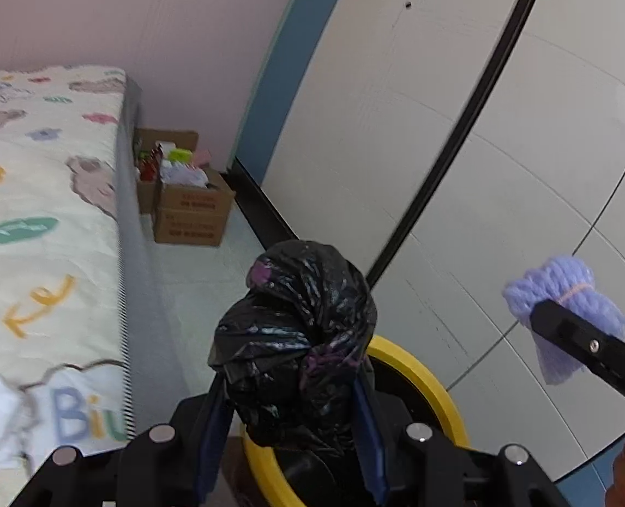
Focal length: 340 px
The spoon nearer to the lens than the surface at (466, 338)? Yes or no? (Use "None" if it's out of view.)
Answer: None
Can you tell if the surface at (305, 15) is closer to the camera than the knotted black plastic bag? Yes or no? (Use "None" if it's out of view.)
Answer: No.
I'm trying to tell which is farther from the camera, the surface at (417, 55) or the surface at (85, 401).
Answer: surface at (417, 55)
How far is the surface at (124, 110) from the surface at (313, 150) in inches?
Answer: 26.3
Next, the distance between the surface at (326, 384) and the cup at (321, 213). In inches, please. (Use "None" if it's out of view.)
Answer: None
